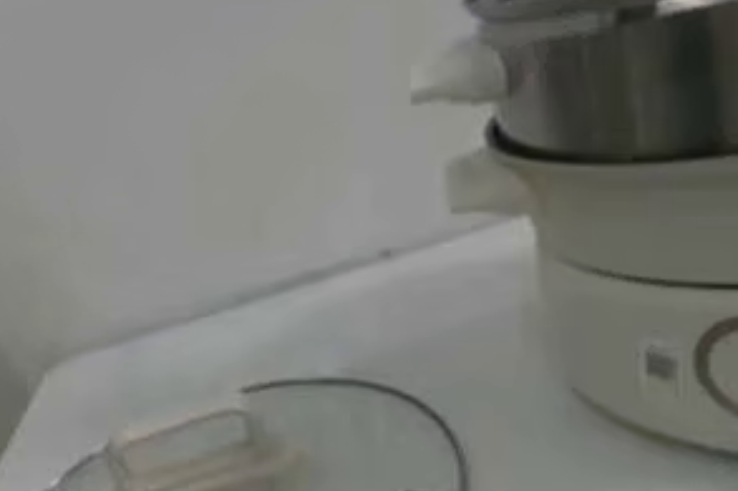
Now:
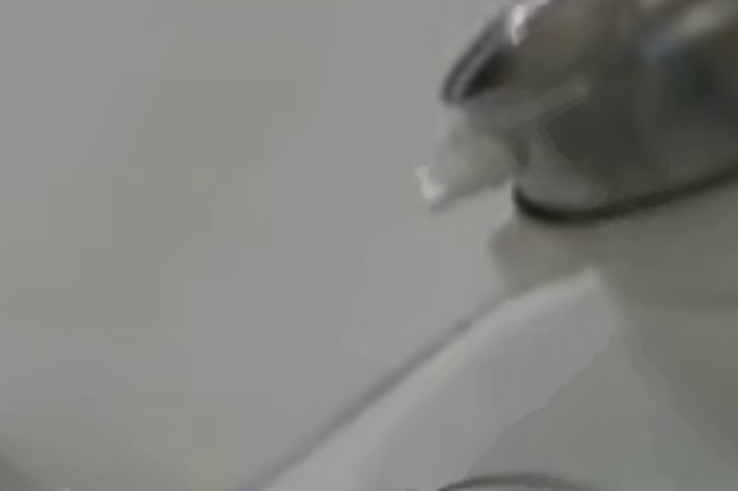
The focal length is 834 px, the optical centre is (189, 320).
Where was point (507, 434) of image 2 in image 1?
[389, 351]
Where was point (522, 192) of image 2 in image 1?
[497, 125]
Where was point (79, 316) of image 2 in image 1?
[37, 102]
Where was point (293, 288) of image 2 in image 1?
[249, 156]
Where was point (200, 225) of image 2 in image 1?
[186, 59]
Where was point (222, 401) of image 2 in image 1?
[143, 238]
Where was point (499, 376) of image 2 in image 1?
[403, 303]
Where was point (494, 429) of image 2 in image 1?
[379, 344]
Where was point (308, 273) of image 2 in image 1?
[269, 147]
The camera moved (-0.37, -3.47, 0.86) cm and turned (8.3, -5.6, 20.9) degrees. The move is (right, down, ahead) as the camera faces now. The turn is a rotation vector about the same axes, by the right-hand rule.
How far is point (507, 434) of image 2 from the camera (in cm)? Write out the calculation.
Match in image 1: (389, 351)
Lens distortion: small
Without the rotation = (389, 351) rotated by (-8.3, 5.6, -20.9) degrees = (498, 381)
Shift in y = 381 − 434 = -53 px
Pixels from centre = 381 − 320 = 61 px
Depth = (focal length × move down − pixels from centre × move ahead) ÷ shift = (834 × (-3.47) − 61 × 0.86) ÷ (-53) = (-2893.98 − 52.46) ÷ (-53) = -2946.44 ÷ (-53) = 55.6 cm
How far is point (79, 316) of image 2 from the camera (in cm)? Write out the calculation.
Match in image 1: (37, 102)
Lens distortion: small
Without the rotation = (37, 102) rotated by (-8.3, 5.6, -20.9) degrees = (77, 278)
Shift in y = 278 − 316 = -38 px
Pixels from centre = 278 − 320 = -42 px
Depth = (focal length × move down − pixels from centre × move ahead) ÷ shift = (834 × (-3.47) − (-42) × 0.86) ÷ (-38) = (-2893.98 − (-36.12)) ÷ (-38) = -2857.86 ÷ (-38) = 75.2 cm
